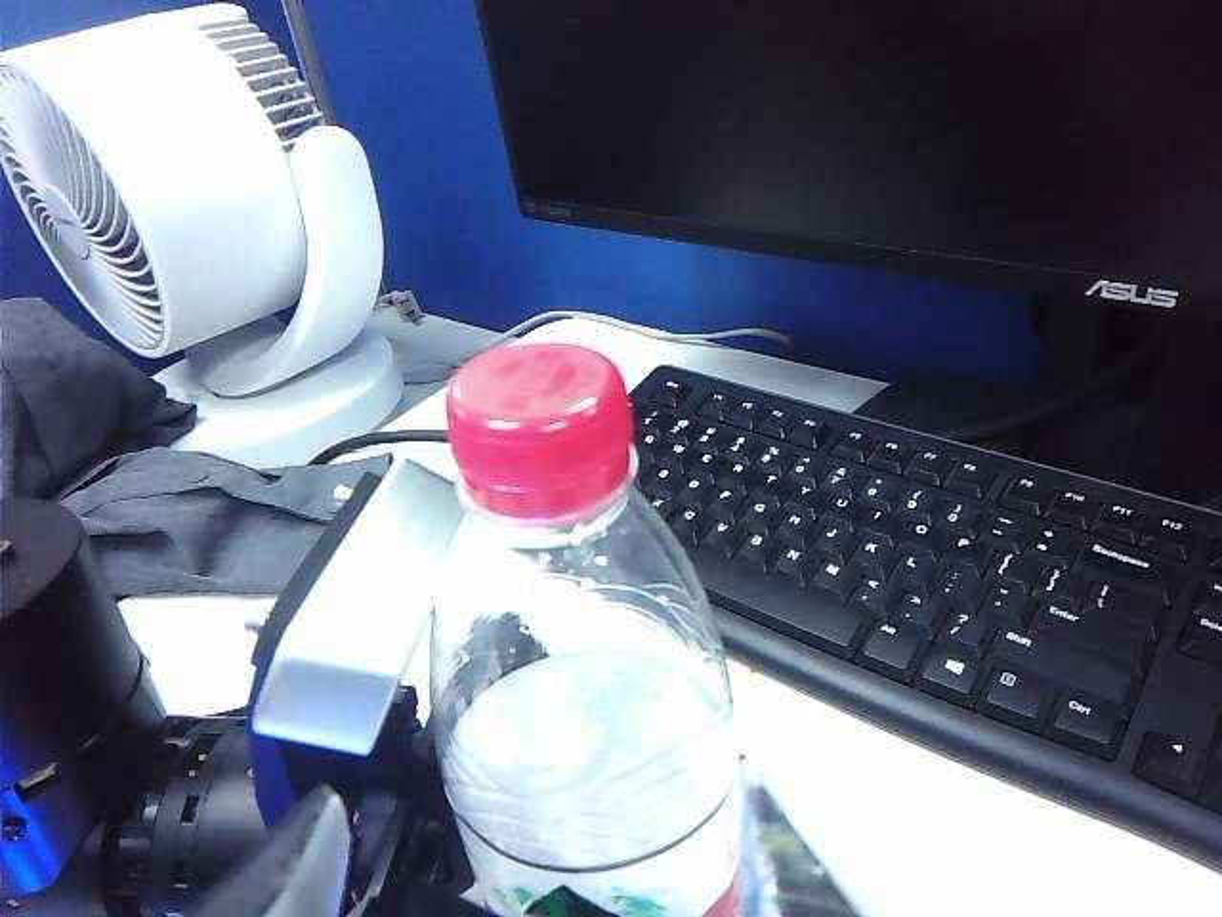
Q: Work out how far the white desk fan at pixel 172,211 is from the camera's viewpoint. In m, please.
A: about 0.480 m
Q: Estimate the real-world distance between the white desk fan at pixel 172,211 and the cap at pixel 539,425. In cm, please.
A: about 42.0 cm
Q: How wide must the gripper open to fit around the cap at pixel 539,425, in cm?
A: about 3.5 cm
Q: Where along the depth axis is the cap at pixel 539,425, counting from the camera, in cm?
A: about 15.5 cm
